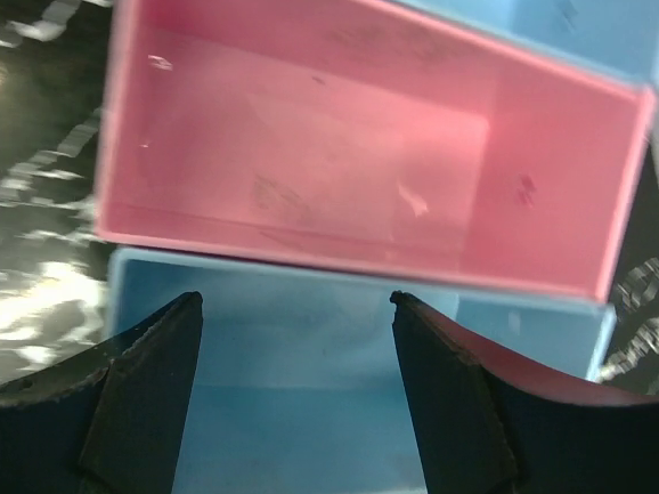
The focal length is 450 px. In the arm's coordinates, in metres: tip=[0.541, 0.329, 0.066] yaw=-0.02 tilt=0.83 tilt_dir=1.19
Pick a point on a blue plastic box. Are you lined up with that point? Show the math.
Blue plastic box: pixel (300, 419)
Where the gripper would land if lowered vertically: (258, 279)
Offset right in the picture: about 0.012 m
Offset up in the picture: about -0.056 m
Picture right, in the arm's axes = (cos(yaw), sin(yaw)) = (cos(-0.02), sin(-0.02)) = (1.000, -0.020)
Picture up, in the arm's axes = (-sin(yaw), cos(yaw)) = (0.020, 1.000)
Move = offset right * picture right + offset up * picture up = 0.012 * (1.000, -0.020) + (-0.056) * (0.020, 1.000) = (0.011, -0.056) m
Goal = tip + move = (0.541, 0.329) + (0.011, -0.056) = (0.552, 0.273) m
Length of the move = sqrt(0.011^2 + (-0.056)^2) = 0.057 m
Lined up (within 0.02 m)? 0.057 >= 0.02, so no
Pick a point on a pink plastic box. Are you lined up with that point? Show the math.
Pink plastic box: pixel (302, 120)
Where the gripper would land if lowered vertically: (258, 279)
Offset right in the picture: about 0.020 m
Offset up in the picture: about 0.066 m
Picture right, in the arm's axes = (cos(yaw), sin(yaw)) = (cos(-0.02), sin(-0.02)) = (1.000, -0.020)
Picture up, in the arm's axes = (-sin(yaw), cos(yaw)) = (0.020, 1.000)
Move = offset right * picture right + offset up * picture up = 0.020 * (1.000, -0.020) + 0.066 * (0.020, 1.000) = (0.021, 0.066) m
Goal = tip + move = (0.541, 0.329) + (0.021, 0.066) = (0.562, 0.395) m
Length of the move = sqrt(0.021^2 + 0.066^2) = 0.069 m
Lined up (within 0.02 m)? 0.069 >= 0.02, so no
